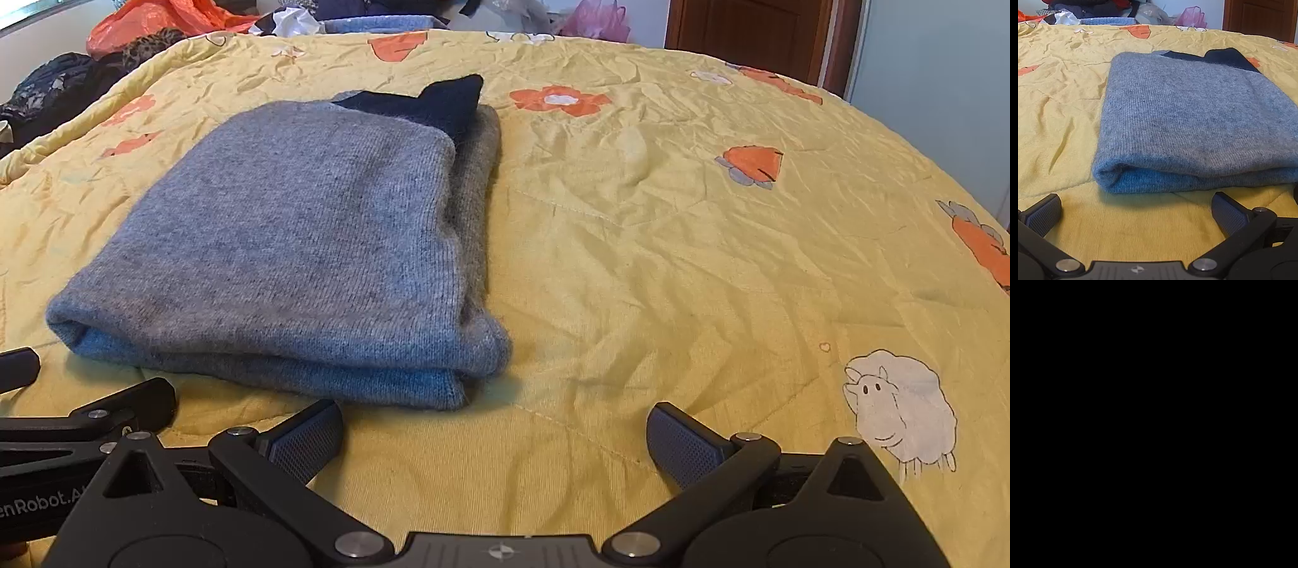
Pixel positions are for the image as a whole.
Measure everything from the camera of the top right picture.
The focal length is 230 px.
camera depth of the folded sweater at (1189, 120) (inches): 7.0
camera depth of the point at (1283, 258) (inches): 2.3
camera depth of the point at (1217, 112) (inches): 7.4
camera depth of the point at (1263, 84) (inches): 9.0
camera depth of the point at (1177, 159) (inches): 5.6
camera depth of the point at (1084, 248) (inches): 4.6
